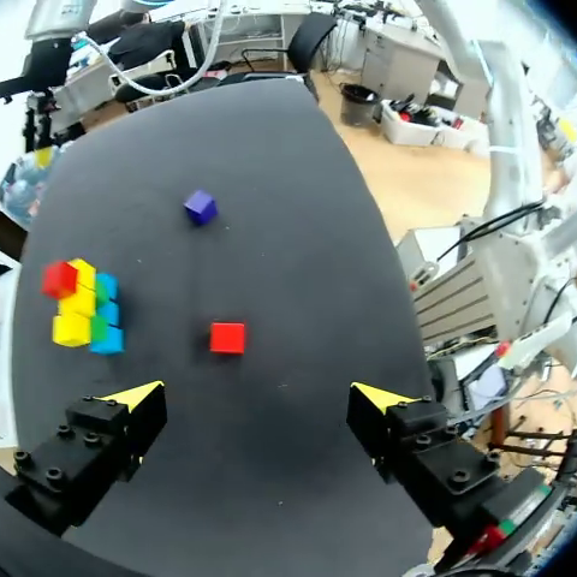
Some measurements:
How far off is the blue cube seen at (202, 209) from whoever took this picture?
310 mm
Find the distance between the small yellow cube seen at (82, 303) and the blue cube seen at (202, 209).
188 mm
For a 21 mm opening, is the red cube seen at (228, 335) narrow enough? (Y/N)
N
